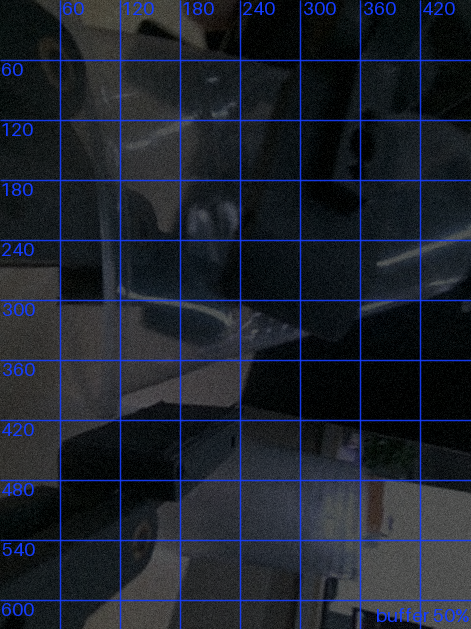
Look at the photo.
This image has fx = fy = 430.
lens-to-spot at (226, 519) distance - 18.4 centimetres
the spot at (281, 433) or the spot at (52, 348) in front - The spot at (52, 348)
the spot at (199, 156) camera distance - 9.1 centimetres
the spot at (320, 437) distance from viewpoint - 183.0 centimetres
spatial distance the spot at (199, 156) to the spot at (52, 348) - 20.1 centimetres
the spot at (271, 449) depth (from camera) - 21.1 centimetres
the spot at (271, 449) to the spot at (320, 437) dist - 172.0 centimetres
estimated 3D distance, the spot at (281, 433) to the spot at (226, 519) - 175.3 centimetres
